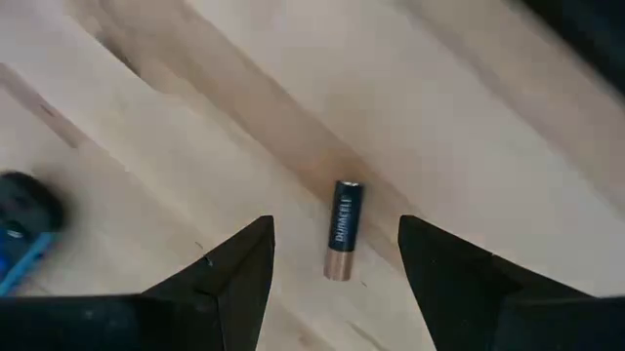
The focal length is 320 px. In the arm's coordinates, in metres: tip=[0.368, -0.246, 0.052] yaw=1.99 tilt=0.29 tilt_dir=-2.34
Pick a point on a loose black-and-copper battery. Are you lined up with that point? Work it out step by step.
Loose black-and-copper battery: pixel (342, 231)
Spot straight below the gripper: (342, 204)
Gap right in the image ≈ 0.000 m
Gap up in the image ≈ -0.013 m
Image right, in the arm's axes = (cos(yaw), sin(yaw)) = (cos(1.99), sin(1.99)) = (-0.407, 0.913)
Image up, in the arm's axes = (-sin(yaw), cos(yaw)) = (-0.913, -0.407)
Move = gap right × image right + gap up × image up = 0.000 × (-0.407, 0.913) + (-0.013) × (-0.913, -0.407) = (0.012, 0.005) m
Goal = tip + move = (0.368, -0.246) + (0.012, 0.005) = (0.380, -0.241) m
Length of the move = √(0.012² + 0.005²) = 0.013 m
Lined up (within 0.02 m)? 0.013 < 0.02, so yes
